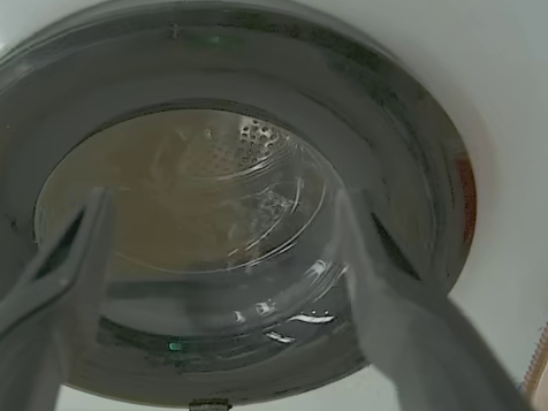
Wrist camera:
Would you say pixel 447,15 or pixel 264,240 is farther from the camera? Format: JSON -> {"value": "pixel 264,240"}
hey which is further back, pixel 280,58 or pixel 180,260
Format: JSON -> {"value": "pixel 180,260"}
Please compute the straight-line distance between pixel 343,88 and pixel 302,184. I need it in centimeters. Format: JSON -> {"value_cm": 19.0}
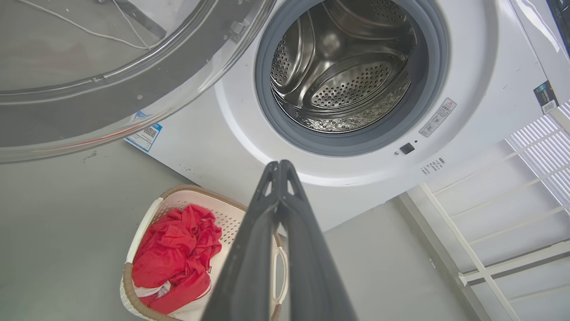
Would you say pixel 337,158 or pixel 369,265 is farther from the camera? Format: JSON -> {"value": "pixel 369,265"}
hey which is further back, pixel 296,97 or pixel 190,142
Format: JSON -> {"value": "pixel 296,97"}
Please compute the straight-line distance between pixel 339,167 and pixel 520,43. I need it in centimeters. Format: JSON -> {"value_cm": 38.3}
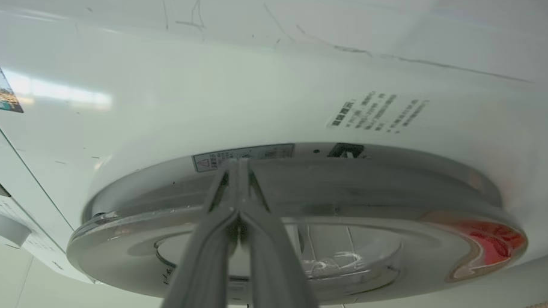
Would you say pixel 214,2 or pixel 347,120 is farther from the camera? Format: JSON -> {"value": "pixel 347,120"}
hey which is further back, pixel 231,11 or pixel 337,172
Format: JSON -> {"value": "pixel 337,172"}
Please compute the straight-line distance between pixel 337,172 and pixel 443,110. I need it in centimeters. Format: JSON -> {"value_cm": 7.2}
